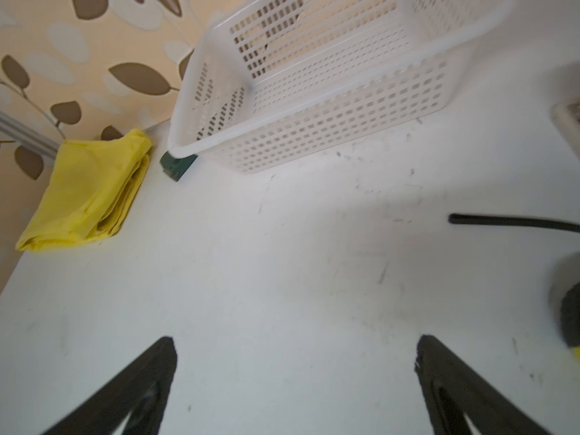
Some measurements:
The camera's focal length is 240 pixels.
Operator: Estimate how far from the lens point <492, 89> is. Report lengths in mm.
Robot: about 251 millimeters
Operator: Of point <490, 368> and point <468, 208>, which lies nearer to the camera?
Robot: point <490, 368>
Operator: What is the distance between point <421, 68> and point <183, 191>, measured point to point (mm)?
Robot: about 361 millimeters
